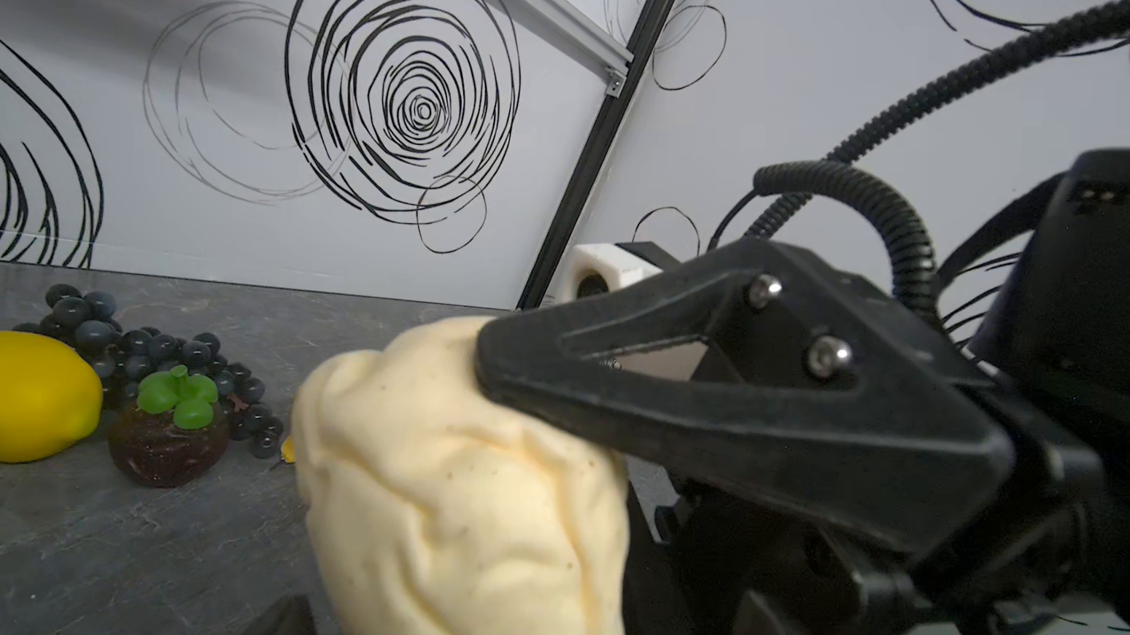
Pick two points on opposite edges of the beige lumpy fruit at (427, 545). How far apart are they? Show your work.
Actual span ≈ 5.4 cm
Opposite edges: (315, 549), (627, 539)
Span in the image = √((627 - 315)² + (549 - 539)²) = 312 px
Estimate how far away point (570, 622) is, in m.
0.07
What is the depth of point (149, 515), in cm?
29.5
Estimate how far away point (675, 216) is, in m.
0.75
